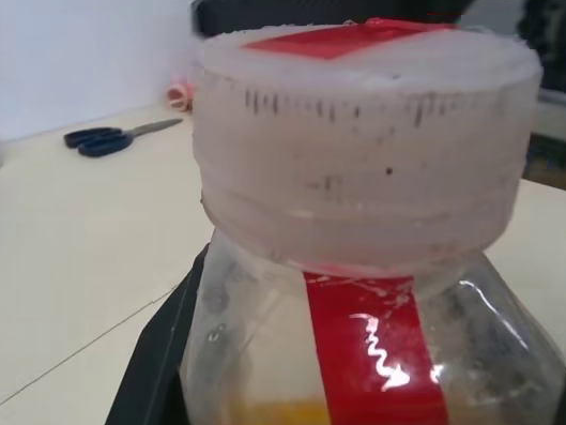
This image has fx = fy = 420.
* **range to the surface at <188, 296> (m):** 0.07
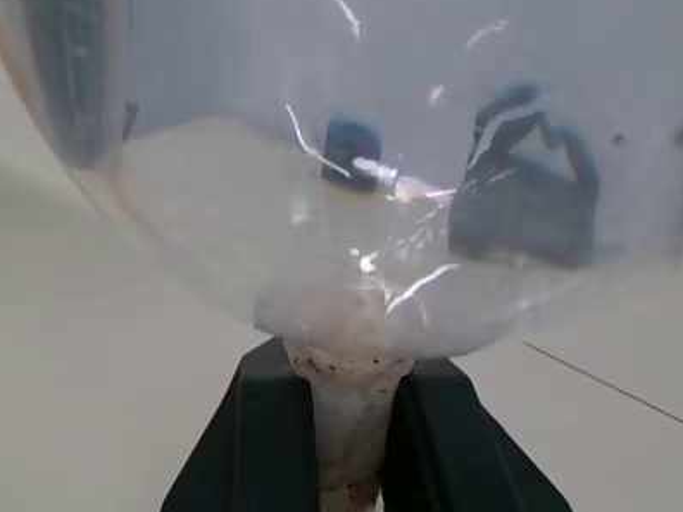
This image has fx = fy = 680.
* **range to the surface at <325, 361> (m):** 0.07
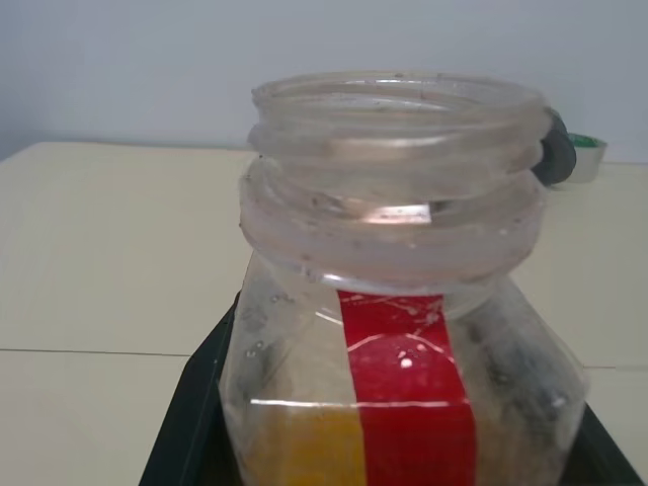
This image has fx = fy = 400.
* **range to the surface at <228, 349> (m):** 0.07
